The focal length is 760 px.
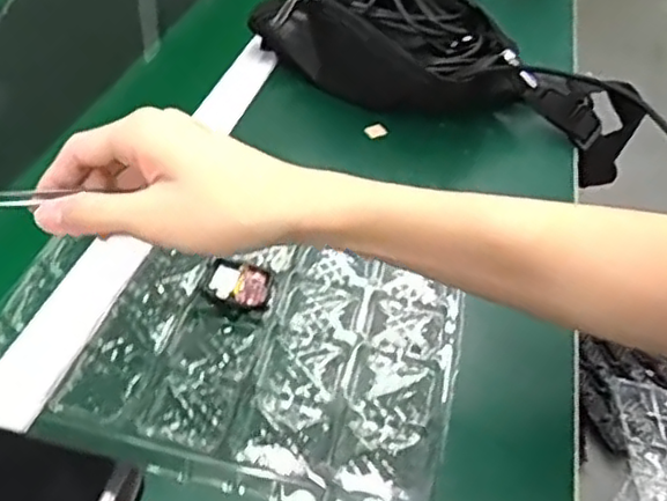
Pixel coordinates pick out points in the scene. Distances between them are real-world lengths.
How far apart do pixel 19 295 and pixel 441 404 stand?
281 millimetres

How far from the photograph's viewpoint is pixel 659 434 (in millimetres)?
1286

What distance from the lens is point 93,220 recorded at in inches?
15.19

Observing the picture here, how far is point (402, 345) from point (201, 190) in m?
0.182

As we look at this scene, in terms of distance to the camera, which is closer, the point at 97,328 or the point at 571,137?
the point at 97,328

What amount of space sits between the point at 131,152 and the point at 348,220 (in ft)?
0.387

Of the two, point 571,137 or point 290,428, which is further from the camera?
point 571,137

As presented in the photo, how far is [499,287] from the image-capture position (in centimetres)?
40.4

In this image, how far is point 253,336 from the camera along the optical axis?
0.484m

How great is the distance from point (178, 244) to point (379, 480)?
0.545 ft

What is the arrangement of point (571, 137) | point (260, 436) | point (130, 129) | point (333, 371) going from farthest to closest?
1. point (571, 137)
2. point (333, 371)
3. point (260, 436)
4. point (130, 129)

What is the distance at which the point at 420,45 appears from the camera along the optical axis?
686mm

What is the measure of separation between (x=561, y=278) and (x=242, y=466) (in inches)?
7.58

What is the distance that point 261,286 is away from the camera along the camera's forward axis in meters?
0.507

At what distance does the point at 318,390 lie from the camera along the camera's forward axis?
46.0 centimetres

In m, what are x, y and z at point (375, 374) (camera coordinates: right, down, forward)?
(0.025, 0.075, 0.474)

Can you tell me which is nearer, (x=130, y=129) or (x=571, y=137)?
(x=130, y=129)

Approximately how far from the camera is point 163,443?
0.417m

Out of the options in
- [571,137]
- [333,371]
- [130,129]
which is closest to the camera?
[130,129]

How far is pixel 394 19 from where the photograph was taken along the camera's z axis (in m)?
0.670

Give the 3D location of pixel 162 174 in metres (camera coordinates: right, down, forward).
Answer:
(-0.087, -0.039, 0.382)

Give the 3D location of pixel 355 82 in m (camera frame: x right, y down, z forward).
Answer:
(0.021, -0.163, 0.728)

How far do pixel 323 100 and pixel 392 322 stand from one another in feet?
0.947
